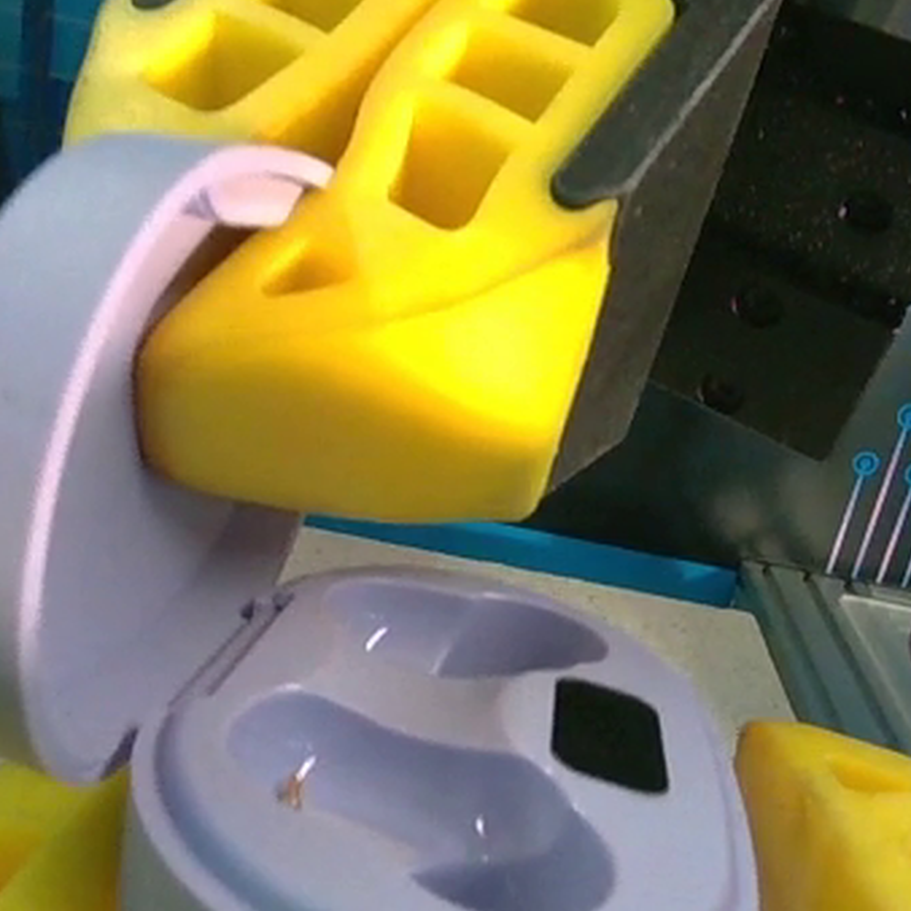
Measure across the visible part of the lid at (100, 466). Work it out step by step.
Actual span ≈ 3.9 cm
Edges: (67, 777), (136, 136)
Span in pixels = √((136 − 67)² + (777 − 136)²) = 645 px
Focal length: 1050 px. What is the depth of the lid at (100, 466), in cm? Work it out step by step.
Distance from the camera = focal length × actual span ÷ span in pixels = 1050 × 3.9 ÷ 645 = 6.3 cm
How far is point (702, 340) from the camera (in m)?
0.142
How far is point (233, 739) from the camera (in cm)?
6.4
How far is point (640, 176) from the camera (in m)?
0.081
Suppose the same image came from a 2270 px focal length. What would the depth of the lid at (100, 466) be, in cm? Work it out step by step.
Distance from the camera = focal length × actual span ÷ span in pixels = 2270 × 3.9 ÷ 645 = 13.7 cm
